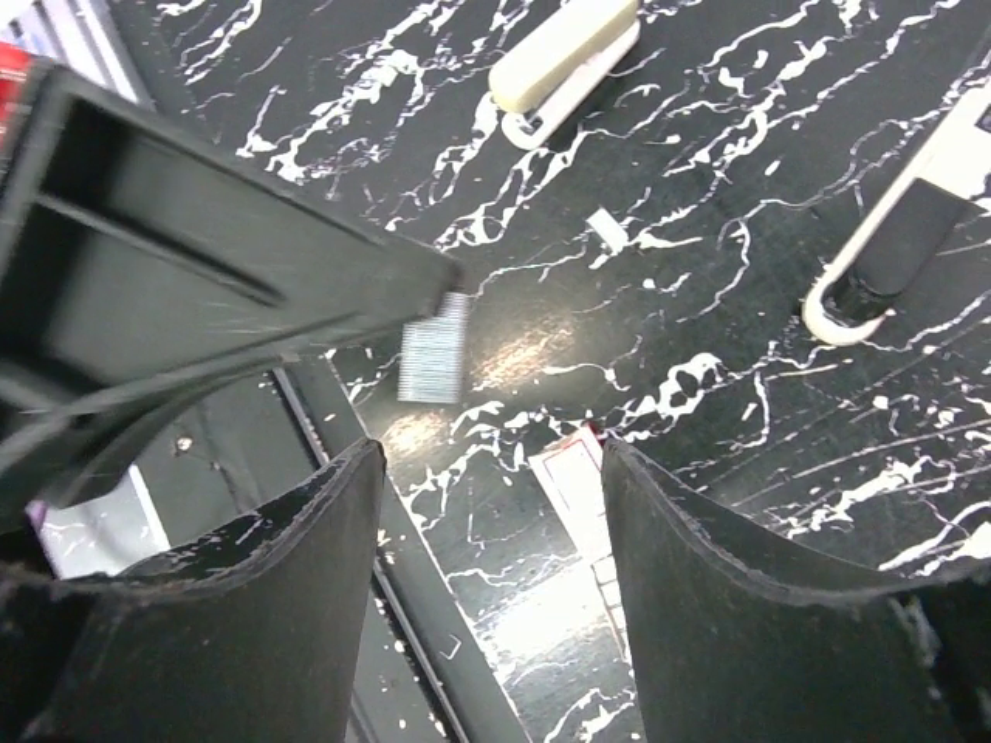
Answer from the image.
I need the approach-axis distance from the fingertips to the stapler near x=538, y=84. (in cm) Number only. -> 26.1
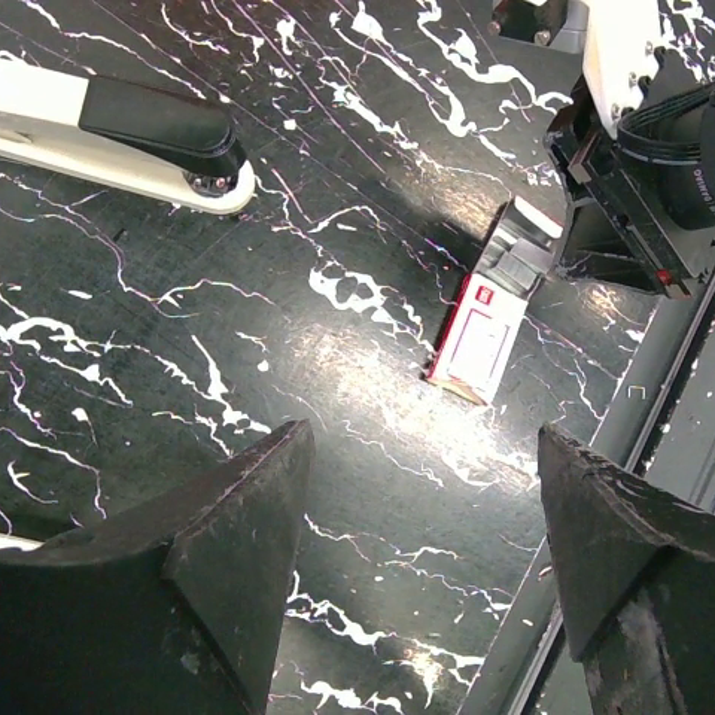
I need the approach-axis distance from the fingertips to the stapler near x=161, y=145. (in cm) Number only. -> 15.1
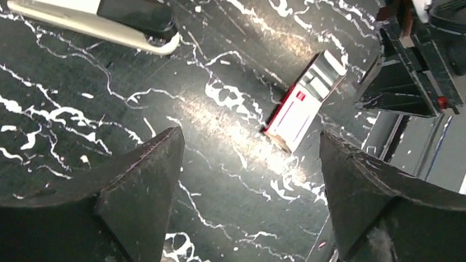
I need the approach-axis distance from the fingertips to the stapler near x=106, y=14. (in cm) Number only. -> 14.3
